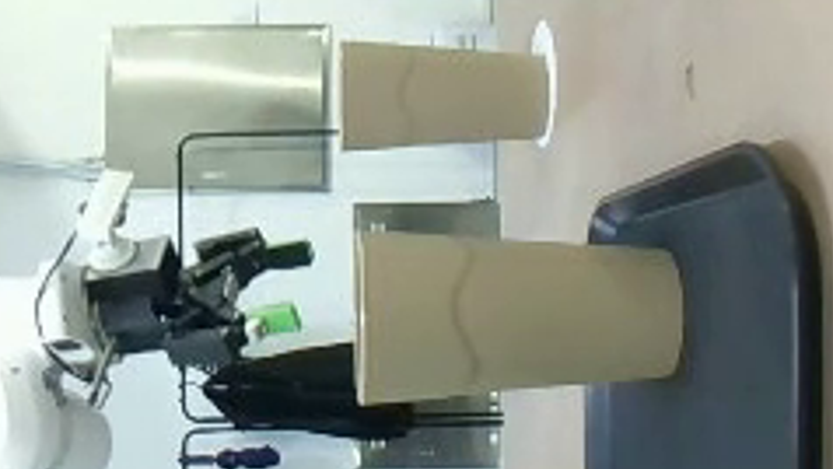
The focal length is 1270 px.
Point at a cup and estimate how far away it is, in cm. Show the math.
Location: (463, 316)
Edge pixels: (358, 316), (680, 316)
Apparent span = 680 − 358 = 322 px
True span ≈ 15.6 cm
Depth = focal length × true span ÷ apparent span = 1270 × 15.6 ÷ 322 = 61.5 cm
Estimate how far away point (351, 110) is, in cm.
90.2
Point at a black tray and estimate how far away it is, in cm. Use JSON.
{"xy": [705, 467], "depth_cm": 56.5}
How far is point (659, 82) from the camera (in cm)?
63.8
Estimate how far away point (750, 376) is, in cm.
50.1
